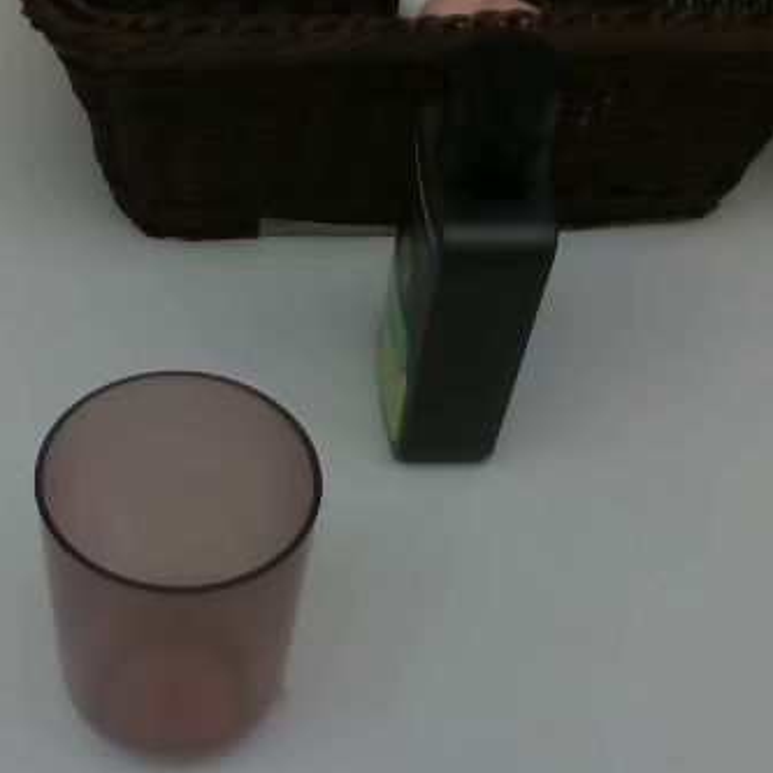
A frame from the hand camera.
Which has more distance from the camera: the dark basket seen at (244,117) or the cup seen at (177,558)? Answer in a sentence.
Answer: Given the cup seen at (177,558) and the dark basket seen at (244,117), the farther one from the lens is the dark basket.
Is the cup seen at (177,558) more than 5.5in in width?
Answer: no
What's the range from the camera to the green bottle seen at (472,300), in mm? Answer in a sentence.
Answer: Looking through the camera, the green bottle seen at (472,300) is about 405mm away.
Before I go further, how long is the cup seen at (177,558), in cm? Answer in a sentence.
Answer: Along its longest axis, the cup seen at (177,558) measures 10.9cm.
